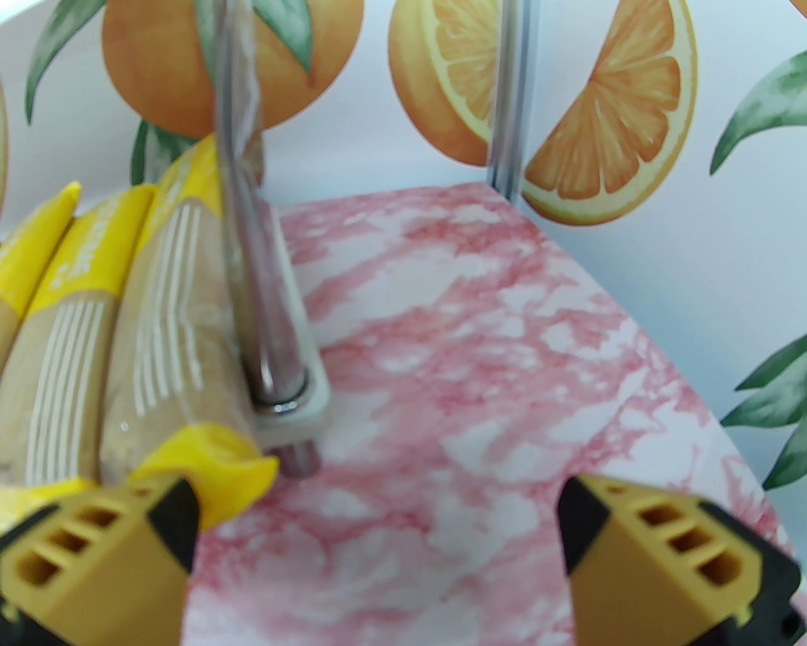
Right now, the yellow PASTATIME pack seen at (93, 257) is 0.203m from the gripper tips.
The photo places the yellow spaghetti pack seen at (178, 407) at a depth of 0.099m.
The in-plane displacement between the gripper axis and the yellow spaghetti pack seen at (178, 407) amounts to 0.055m left and 0.016m up.
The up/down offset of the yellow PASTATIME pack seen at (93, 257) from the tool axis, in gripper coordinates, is 0.021m up.
